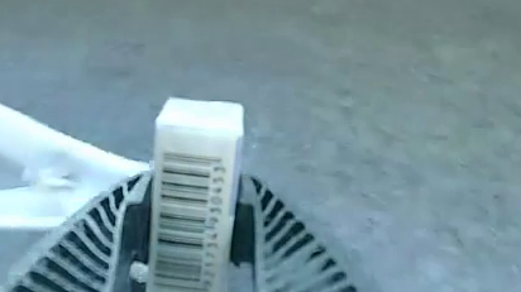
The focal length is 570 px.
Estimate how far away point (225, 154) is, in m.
0.116
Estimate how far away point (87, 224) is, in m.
0.109
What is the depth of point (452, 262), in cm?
30.0
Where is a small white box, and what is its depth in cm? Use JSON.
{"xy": [199, 156], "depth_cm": 11.7}
